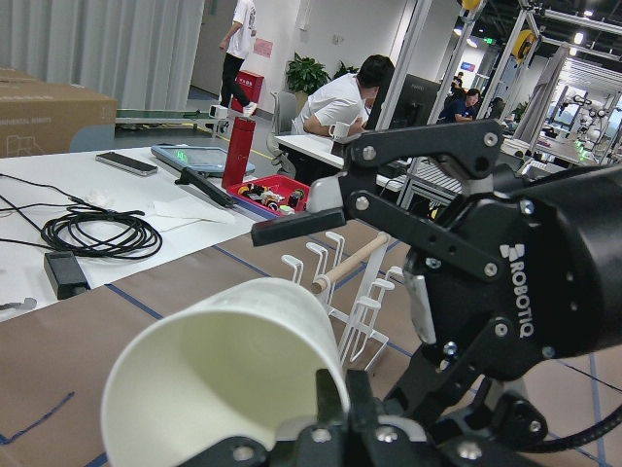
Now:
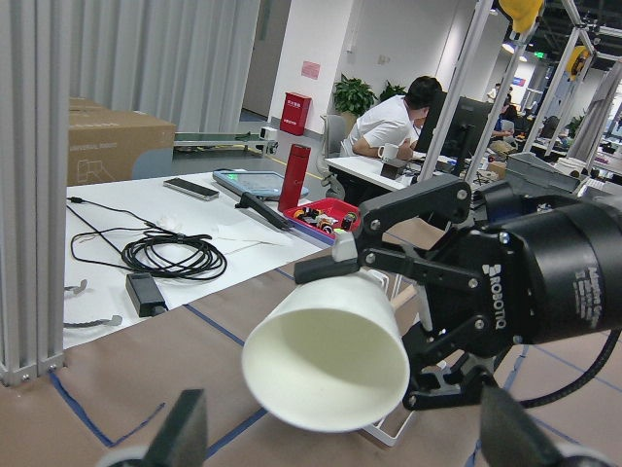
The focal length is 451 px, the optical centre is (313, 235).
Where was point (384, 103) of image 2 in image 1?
[336, 81]
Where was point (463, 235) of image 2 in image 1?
moved
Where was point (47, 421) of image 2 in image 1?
out of view
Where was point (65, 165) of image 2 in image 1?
out of view
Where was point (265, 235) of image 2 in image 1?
[206, 213]
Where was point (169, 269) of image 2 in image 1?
[96, 247]
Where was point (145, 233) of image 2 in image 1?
[69, 210]
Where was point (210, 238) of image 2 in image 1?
[143, 214]
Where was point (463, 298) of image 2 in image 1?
moved
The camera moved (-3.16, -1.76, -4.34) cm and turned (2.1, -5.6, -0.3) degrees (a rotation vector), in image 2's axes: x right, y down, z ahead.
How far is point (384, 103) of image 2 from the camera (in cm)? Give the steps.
Match in image 1: (336, 81)
Lens distortion: small
Corrected for the turn = (336, 81) rotated by (-2.1, 5.6, 0.3) degrees = (381, 98)
Disparity in y = 98 - 103 = -5 px, too small to triangulate
Depth ≈ 269.5 cm
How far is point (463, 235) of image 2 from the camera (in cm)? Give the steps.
Match in image 1: it moved, so can't triangulate
Depth ≈ 27.5 cm
